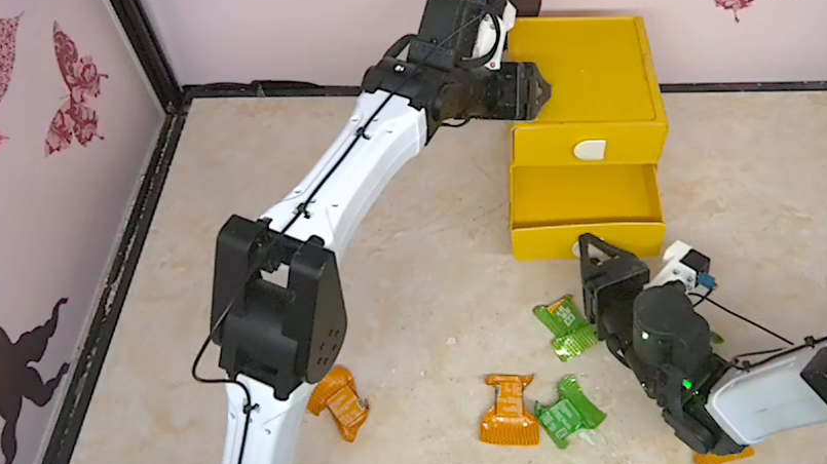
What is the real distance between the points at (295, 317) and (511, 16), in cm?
45.8
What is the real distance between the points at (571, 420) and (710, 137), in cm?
52.2
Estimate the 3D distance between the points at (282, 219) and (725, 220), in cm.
70.8
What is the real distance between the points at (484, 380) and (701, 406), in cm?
29.9
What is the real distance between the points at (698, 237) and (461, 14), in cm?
52.8
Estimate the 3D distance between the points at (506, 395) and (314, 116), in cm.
56.1
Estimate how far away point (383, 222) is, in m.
1.07
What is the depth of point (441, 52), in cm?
74.5
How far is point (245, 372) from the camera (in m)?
0.60
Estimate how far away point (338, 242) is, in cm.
59.8
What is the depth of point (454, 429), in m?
0.88
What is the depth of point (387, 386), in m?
0.92
